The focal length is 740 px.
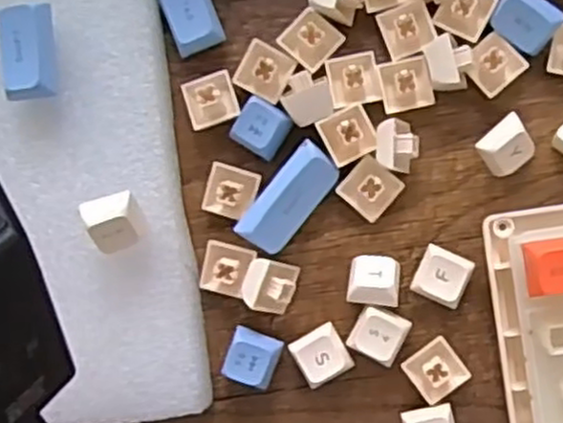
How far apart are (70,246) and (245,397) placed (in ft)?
0.274

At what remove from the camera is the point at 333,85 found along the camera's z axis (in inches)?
10.62

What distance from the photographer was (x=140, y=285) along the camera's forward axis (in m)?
0.262

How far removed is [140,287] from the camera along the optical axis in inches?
10.32

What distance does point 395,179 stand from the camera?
0.263 meters

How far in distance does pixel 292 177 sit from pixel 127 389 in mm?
93

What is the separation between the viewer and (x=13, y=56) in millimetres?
256

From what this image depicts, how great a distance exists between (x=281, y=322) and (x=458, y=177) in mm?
84

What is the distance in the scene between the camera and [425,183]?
268 mm

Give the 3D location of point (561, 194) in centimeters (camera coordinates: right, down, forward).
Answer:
(10.2, -0.6, 26.2)

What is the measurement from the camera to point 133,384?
0.857 feet

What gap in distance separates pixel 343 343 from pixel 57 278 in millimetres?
103

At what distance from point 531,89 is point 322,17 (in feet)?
0.265

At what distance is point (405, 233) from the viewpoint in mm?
269

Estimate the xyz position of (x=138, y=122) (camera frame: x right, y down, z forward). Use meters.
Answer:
(-0.049, -0.031, 0.262)

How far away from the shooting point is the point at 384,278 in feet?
0.845

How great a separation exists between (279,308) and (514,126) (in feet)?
0.341

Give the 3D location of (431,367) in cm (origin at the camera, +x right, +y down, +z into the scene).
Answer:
(5.3, 5.5, 25.7)
